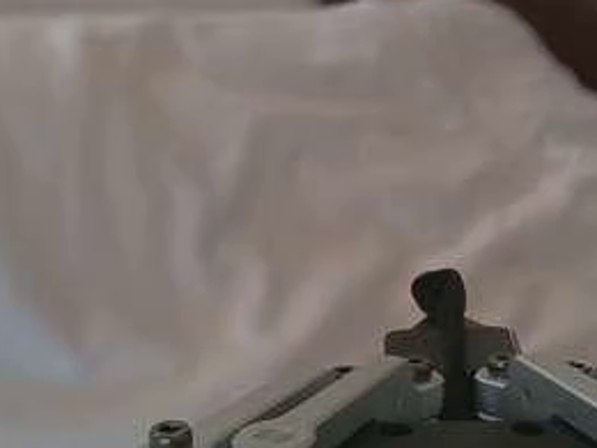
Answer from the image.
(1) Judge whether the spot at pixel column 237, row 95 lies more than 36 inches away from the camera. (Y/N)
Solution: N
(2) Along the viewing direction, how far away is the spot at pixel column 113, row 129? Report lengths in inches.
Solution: around 17.7 inches
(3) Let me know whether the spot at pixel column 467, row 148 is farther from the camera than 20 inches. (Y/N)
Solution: Y
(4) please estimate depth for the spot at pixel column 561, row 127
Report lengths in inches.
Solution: around 46.3 inches
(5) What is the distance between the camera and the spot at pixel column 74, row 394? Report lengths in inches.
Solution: around 13.9 inches
